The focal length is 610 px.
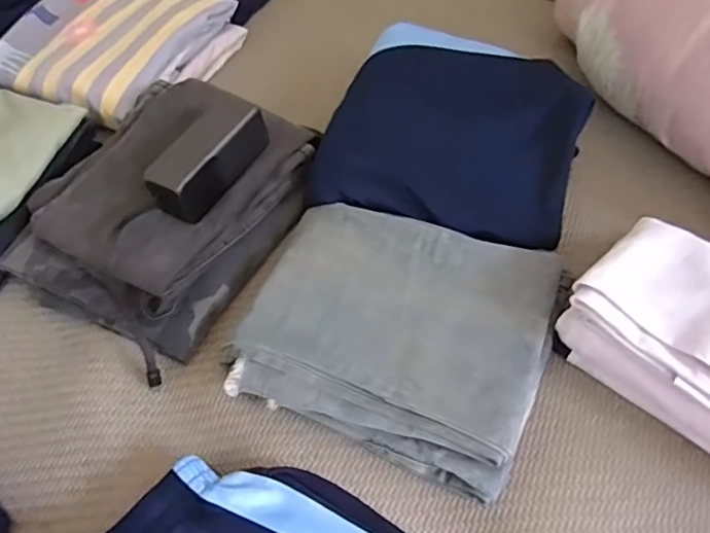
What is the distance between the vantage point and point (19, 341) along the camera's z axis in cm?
61.4

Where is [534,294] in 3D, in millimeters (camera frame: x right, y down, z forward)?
(161, 25, 547)

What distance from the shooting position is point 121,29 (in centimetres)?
83.2

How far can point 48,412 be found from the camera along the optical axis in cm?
56.8

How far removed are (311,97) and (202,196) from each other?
344 millimetres

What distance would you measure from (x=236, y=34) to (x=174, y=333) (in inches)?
19.43

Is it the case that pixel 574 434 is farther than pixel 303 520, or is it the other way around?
pixel 574 434

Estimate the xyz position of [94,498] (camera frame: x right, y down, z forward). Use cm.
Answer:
(-22.0, 19.6, 51.5)

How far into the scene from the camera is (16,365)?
0.598m

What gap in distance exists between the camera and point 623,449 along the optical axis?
1.650 feet

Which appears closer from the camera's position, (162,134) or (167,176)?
(167,176)

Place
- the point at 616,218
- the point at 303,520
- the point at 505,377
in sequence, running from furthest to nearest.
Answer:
the point at 616,218 > the point at 505,377 > the point at 303,520

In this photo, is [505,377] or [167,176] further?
[167,176]

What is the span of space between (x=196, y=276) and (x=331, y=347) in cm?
15.1

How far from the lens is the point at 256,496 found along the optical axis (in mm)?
470

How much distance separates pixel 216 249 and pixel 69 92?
1.224 feet

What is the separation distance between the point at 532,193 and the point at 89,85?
562 mm

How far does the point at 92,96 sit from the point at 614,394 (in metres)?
0.684

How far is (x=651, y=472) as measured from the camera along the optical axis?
0.491 meters

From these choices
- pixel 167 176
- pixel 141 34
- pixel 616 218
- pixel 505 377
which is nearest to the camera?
pixel 505 377

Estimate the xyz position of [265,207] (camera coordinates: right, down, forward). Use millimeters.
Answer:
(-92, -61, 635)

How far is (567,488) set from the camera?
486 mm

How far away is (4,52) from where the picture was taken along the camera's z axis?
0.853 metres
